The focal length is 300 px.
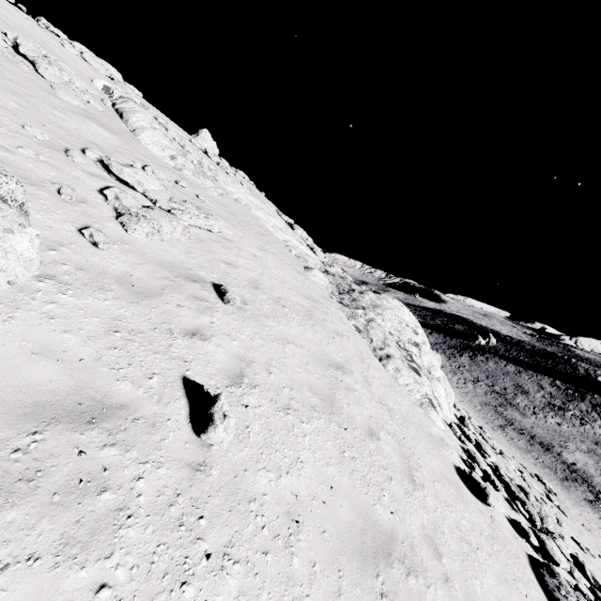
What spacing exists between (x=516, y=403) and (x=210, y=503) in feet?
195

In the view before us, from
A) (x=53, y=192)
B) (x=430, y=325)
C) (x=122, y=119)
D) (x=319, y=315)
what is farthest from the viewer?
(x=430, y=325)

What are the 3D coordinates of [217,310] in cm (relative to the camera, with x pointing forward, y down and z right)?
(662, 22, -183)

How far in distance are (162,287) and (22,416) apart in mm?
3443

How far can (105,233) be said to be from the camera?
6.31 metres

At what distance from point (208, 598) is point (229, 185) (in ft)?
67.8

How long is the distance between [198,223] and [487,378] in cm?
6117

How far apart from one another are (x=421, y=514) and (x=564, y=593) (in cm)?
451

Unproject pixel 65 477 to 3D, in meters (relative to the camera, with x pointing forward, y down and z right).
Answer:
(2.69, 1.58, -2.10)

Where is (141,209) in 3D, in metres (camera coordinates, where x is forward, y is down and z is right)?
(7.70, -2.32, -4.08)

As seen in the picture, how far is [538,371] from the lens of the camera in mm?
60781

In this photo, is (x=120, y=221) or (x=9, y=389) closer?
(x=9, y=389)

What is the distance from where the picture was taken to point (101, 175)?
8594mm

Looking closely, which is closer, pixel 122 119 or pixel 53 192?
pixel 53 192

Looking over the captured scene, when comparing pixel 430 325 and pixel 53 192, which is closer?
pixel 53 192

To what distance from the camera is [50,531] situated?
2361mm

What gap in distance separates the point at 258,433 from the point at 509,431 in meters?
44.5

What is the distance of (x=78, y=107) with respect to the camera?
12117 millimetres

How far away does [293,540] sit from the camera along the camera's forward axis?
3.52m

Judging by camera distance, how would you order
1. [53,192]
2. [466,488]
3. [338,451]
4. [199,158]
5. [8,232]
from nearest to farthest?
[8,232], [338,451], [53,192], [466,488], [199,158]

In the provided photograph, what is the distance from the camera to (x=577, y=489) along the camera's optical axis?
1118 inches

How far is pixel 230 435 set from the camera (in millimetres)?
4047

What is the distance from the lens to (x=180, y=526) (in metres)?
2.93
